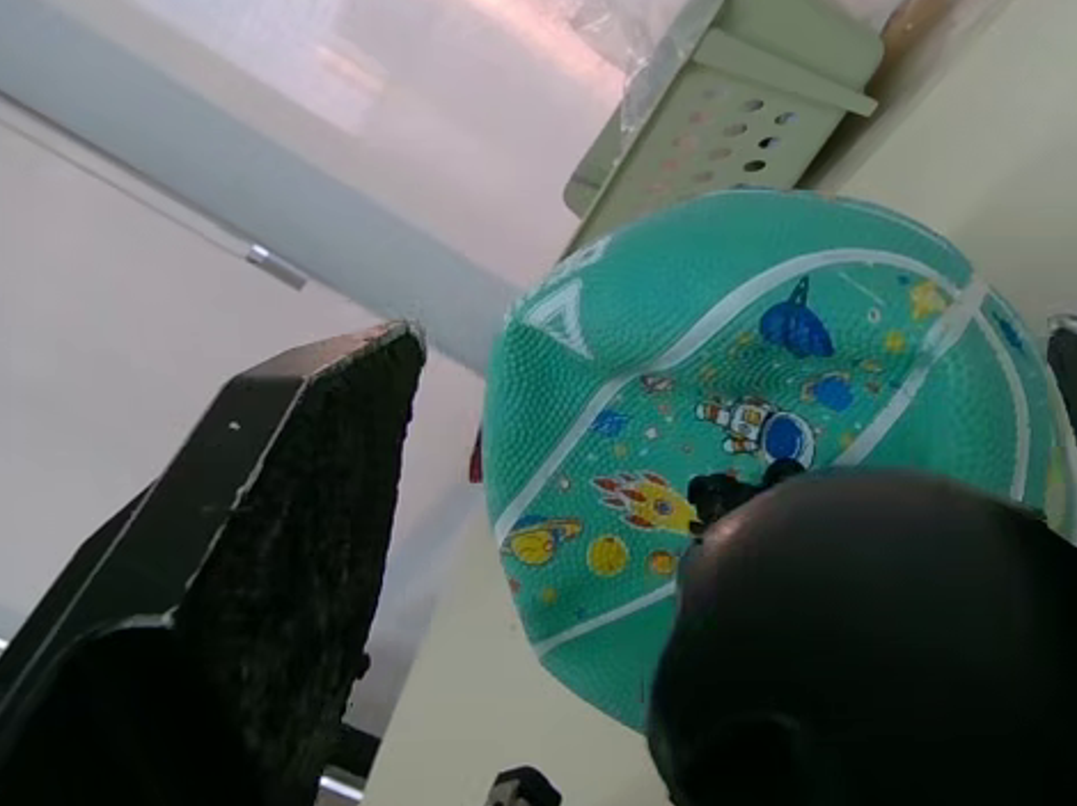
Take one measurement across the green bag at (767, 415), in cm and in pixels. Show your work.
True size ≈ 16.7 cm
Opposite edges: (498, 538), (1007, 306)
Size in pixels = √((1007 - 498)² + (538 - 306)²) = 559 px
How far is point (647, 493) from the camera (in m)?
0.281
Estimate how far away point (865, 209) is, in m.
0.249
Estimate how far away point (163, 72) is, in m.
0.983
